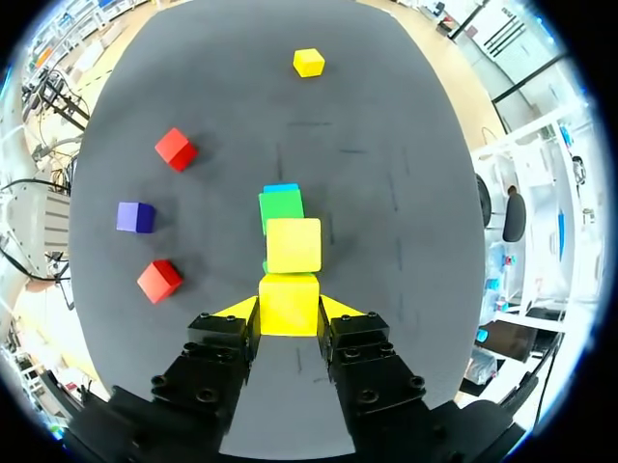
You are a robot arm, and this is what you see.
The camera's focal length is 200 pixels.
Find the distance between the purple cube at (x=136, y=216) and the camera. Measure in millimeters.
153

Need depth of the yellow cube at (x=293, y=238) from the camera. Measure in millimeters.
112

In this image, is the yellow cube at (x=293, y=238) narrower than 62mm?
yes

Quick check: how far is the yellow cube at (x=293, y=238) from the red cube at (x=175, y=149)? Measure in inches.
5.9

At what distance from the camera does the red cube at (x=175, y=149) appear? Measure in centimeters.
16.4

